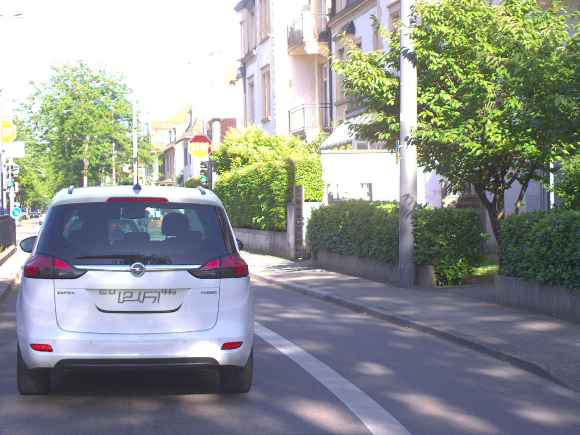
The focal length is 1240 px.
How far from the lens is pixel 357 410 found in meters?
9.17

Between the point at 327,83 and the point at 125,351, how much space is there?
145ft

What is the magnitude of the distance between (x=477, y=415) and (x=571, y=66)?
8.00m

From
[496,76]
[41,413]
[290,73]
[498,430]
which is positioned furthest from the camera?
[290,73]

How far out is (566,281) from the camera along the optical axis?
14.8m

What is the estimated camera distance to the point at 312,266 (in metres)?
27.7

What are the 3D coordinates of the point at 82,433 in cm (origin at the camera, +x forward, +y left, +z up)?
(820, 137, -142)

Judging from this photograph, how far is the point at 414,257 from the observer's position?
20249 mm

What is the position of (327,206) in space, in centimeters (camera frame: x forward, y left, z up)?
(2761, -83, 23)

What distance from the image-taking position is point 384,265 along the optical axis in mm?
23116

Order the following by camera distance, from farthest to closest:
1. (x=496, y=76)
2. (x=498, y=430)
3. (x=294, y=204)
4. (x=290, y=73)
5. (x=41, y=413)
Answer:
(x=290, y=73), (x=294, y=204), (x=496, y=76), (x=41, y=413), (x=498, y=430)

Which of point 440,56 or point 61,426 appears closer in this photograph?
point 61,426

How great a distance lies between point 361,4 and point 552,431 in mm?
38731

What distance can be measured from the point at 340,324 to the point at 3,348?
4713mm

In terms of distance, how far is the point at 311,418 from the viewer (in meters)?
8.76

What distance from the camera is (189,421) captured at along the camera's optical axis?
8.65 m

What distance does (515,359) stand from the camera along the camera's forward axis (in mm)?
11864

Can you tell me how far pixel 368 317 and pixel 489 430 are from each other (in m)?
8.66

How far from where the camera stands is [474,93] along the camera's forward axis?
2044 centimetres

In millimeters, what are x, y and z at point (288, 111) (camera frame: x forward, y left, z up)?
(52488, 57, 4468)

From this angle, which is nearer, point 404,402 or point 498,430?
point 498,430

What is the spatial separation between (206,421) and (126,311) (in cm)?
94

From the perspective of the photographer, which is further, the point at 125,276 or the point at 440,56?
the point at 440,56
